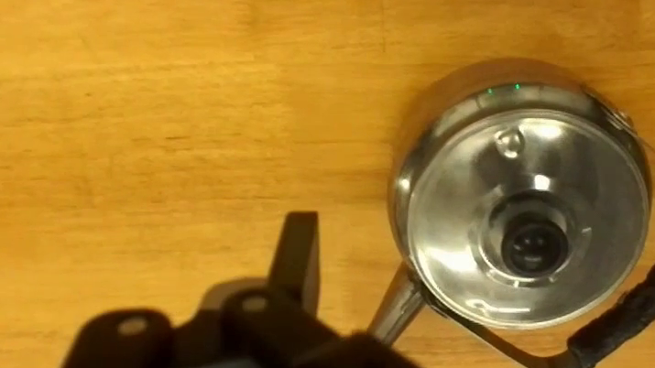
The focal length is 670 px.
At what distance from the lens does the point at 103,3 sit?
32.3 cm

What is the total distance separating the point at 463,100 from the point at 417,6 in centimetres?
7.0

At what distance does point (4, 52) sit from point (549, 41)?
262 mm

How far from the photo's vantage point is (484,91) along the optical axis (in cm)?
25.5

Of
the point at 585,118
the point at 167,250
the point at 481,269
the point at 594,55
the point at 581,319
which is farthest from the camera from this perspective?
the point at 167,250

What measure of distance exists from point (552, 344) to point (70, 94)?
0.281 metres

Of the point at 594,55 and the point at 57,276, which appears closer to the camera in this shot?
the point at 594,55

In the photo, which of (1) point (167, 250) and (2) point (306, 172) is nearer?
(2) point (306, 172)

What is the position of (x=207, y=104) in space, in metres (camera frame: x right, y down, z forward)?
(-0.059, -0.039, 0.336)

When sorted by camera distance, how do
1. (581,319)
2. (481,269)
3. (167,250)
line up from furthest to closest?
(167,250), (581,319), (481,269)

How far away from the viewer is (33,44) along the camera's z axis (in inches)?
13.22

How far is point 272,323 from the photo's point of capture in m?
0.110

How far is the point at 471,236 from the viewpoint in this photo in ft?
0.855

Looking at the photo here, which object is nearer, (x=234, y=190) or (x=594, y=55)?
(x=594, y=55)

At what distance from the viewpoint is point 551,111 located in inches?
9.45

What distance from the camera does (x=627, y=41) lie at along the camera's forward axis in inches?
11.73

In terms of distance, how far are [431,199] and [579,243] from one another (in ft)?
0.195

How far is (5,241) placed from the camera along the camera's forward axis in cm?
38.1

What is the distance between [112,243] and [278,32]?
0.150 meters

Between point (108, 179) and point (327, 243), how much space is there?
118mm

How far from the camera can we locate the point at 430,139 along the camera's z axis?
0.851ft

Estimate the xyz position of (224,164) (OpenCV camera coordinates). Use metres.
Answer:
(-0.052, -0.010, 0.347)

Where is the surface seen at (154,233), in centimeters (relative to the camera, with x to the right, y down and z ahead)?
(-9.1, 2.6, 36.8)
